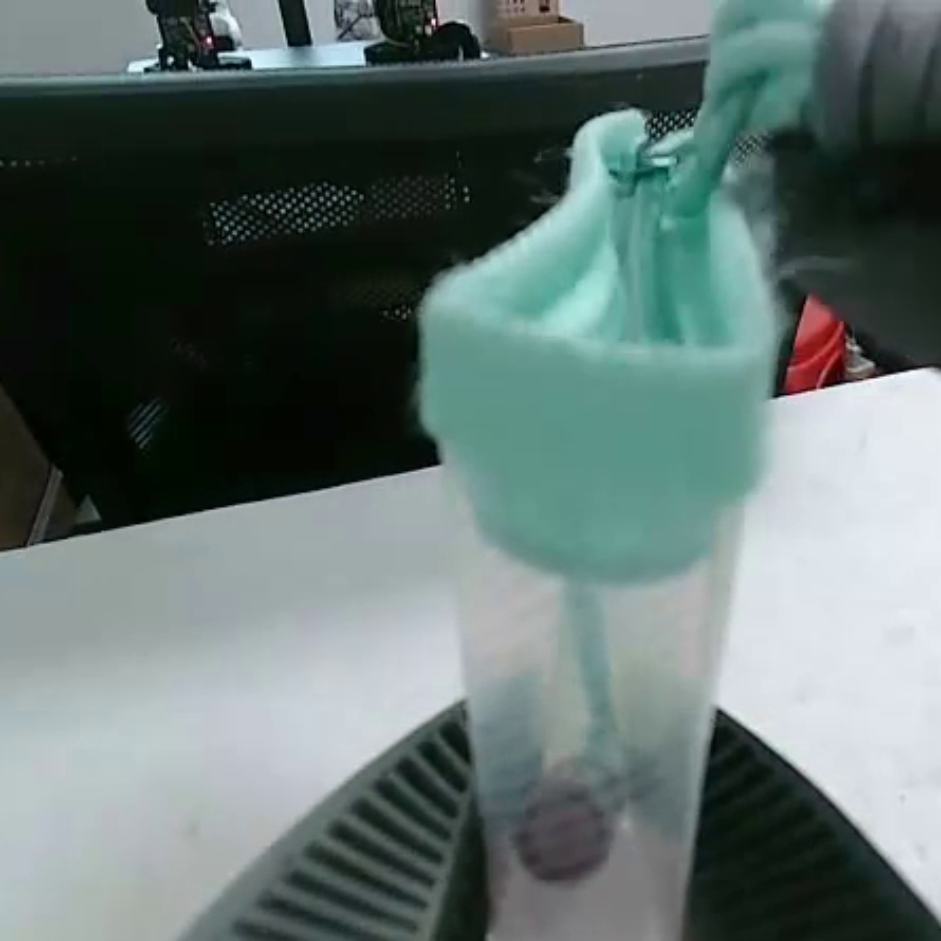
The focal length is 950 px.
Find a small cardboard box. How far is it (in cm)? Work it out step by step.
Position in the image: (527, 37)
Opposite edges: (493, 38), (581, 34)
Size in the image = √((581 − 493)² + (38 − 34)²) = 88 px
Physical size ≈ 17.5 cm
Depth = focal length × physical size / size in the image = 950 × 17.5 / 88 = 188.9 cm
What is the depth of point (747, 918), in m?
0.094
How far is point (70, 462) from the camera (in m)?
0.552
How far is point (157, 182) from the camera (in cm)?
39.9
